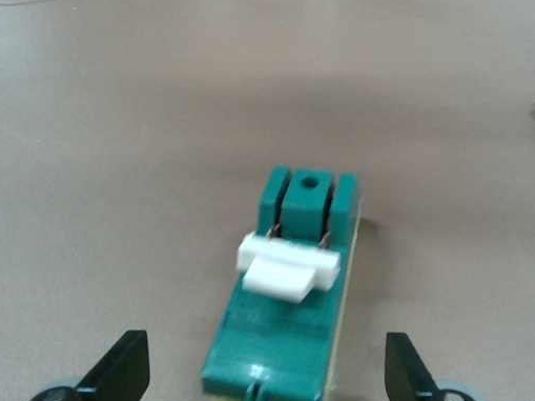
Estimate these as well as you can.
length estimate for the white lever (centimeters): 3.9
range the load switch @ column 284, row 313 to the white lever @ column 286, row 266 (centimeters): 1.8
